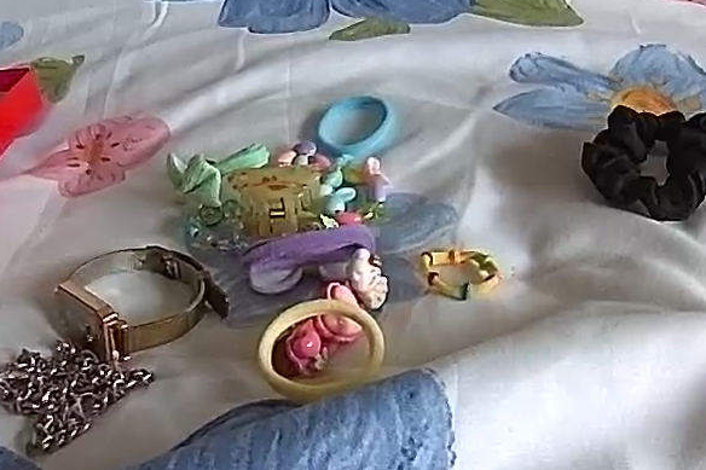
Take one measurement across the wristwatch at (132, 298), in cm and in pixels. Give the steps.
Real size ≈ 6.0 cm
Opposite edges: (63, 329), (205, 267)
Size in the image = √((205 - 63)² + (329 - 267)²) = 155 px
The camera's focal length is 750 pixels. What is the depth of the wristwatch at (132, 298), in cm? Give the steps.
Depth = focal length × real size / size in the image = 750 × 6.0 / 155 = 29.0 cm
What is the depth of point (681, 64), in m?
0.398
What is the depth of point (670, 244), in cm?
26.6
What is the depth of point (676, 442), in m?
0.192
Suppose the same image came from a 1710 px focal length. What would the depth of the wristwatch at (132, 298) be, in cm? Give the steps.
Depth = focal length × real size / size in the image = 1710 × 6.0 / 155 = 66.2 cm
